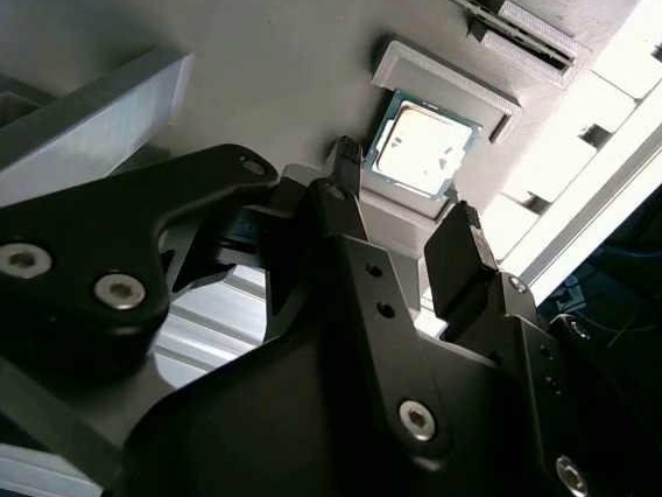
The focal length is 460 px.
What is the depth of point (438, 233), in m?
0.16
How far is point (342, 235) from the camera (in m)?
0.10
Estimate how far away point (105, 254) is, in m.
0.07
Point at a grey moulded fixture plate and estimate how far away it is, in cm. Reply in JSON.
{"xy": [408, 69], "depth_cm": 17.3}
